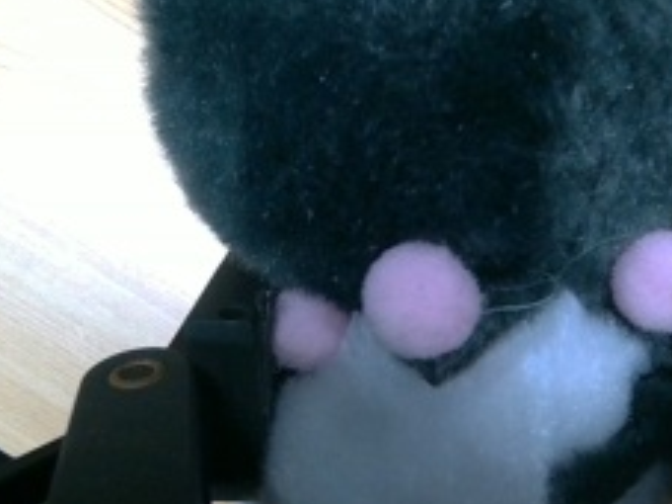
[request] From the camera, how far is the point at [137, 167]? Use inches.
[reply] Approximately 10.4 inches.
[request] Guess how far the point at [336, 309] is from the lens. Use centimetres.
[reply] 7.8 centimetres from the camera.
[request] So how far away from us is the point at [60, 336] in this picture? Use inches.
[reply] Approximately 11.0 inches.
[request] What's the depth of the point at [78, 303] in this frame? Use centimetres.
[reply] Its depth is about 27.7 centimetres.
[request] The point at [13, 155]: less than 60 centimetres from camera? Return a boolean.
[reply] True
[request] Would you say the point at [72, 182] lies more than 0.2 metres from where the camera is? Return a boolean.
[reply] True
